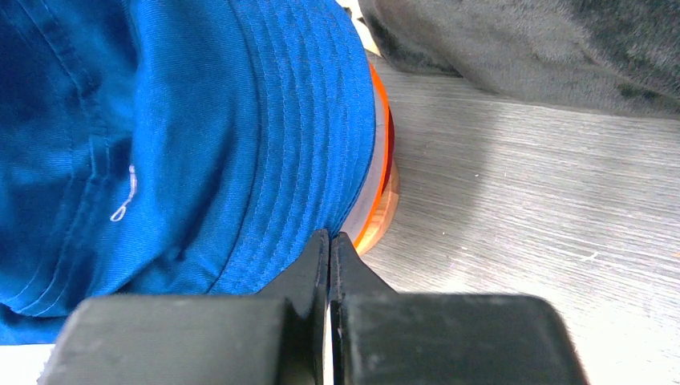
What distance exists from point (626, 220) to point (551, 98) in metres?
0.103

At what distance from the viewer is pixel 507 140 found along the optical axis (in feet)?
0.967

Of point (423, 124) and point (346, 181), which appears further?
point (423, 124)

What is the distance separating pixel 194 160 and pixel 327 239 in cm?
7.4

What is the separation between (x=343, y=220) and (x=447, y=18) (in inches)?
6.34

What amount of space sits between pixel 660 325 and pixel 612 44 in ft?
0.626

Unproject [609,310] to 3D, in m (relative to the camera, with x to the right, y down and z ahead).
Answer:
(0.196, 0.081, 0.245)

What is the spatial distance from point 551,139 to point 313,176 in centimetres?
22.9

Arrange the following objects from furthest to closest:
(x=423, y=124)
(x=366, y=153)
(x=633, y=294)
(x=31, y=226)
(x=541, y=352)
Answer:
(x=423, y=124) > (x=633, y=294) > (x=31, y=226) > (x=366, y=153) > (x=541, y=352)

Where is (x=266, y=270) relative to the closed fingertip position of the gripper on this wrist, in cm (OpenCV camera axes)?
(-2.7, 1.4, 0.2)

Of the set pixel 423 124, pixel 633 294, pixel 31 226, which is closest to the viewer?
pixel 31 226

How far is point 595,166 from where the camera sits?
0.856 feet

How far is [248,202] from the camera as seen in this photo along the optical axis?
0.153 metres

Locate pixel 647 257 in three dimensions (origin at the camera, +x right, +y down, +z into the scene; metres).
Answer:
(0.217, 0.042, 0.239)

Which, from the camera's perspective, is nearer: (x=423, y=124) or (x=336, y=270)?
(x=336, y=270)

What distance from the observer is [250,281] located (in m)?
0.153

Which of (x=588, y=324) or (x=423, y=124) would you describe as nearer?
(x=588, y=324)

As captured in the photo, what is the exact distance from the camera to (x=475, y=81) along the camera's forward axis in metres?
0.277

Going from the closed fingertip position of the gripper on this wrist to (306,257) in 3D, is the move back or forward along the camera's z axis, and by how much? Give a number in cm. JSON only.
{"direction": "back", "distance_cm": 4.0}

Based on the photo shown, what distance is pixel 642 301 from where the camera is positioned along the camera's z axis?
23.7 cm

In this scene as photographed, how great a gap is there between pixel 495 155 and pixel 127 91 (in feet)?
0.898

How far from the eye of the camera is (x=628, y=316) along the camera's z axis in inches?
9.42

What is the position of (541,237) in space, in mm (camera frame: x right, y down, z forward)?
(163, 32, 272)

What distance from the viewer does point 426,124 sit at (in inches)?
13.12

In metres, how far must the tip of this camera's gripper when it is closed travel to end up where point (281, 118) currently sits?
0.056

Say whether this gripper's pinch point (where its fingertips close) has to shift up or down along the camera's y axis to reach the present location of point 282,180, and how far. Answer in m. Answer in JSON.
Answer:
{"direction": "up", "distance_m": 0.025}

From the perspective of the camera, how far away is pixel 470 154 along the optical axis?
0.309 metres
